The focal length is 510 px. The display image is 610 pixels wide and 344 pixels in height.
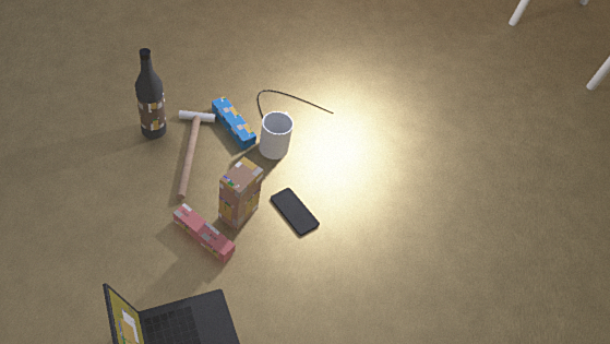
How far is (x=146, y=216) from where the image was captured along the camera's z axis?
132.3 cm

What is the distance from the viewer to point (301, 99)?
167.0 cm

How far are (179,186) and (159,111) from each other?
0.738ft

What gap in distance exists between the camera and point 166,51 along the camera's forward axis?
1726 millimetres

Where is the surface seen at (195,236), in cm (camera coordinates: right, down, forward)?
(-28.1, 16.5, 129.2)

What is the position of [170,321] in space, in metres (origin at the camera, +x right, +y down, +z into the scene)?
(-0.309, 0.345, 1.154)

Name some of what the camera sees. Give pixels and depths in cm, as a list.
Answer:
- mug (275, 142): 144.8 cm
- hammer (190, 146): 145.6 cm
- box (234, 122): 152.0 cm

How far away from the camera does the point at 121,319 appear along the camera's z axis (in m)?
1.01

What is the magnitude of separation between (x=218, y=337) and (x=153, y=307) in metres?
0.17

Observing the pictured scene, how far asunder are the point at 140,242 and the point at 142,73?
1.463ft

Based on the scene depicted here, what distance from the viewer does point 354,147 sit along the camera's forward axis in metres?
1.58

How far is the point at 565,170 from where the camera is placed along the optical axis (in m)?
1.65

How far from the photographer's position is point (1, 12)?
1.73 meters

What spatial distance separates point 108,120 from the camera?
1.50m
